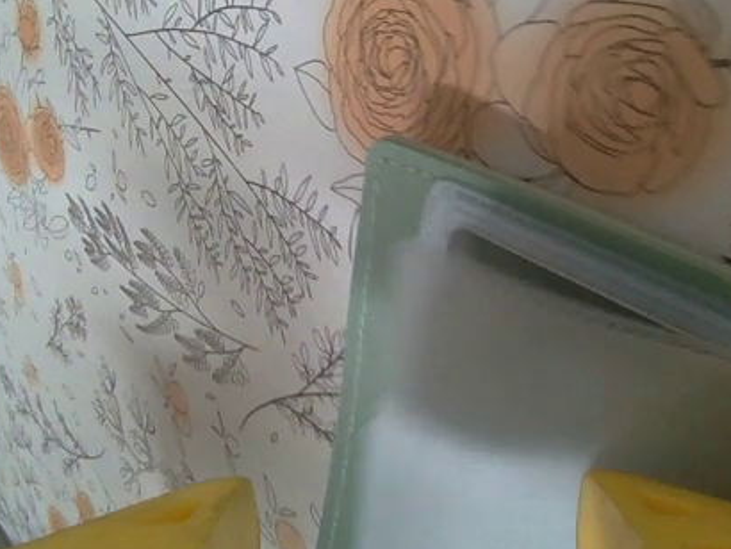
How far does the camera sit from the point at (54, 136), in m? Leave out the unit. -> 0.242
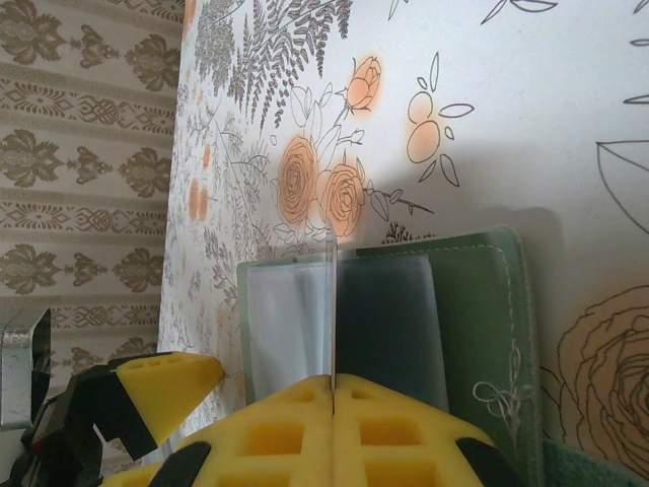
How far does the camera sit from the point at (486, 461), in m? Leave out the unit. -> 0.057
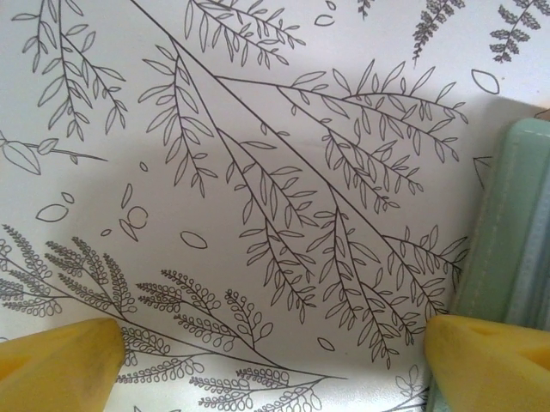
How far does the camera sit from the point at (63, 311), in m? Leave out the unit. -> 0.094
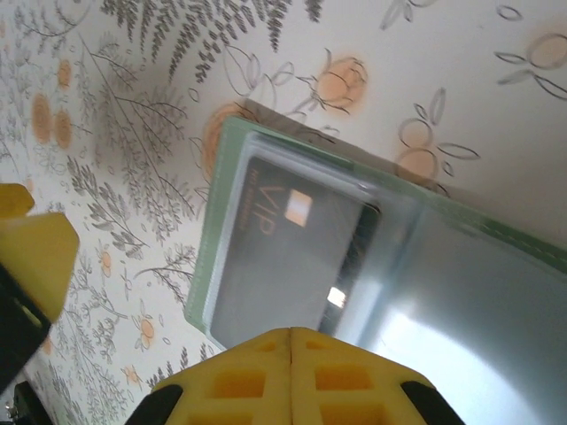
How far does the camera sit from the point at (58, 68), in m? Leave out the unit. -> 0.247
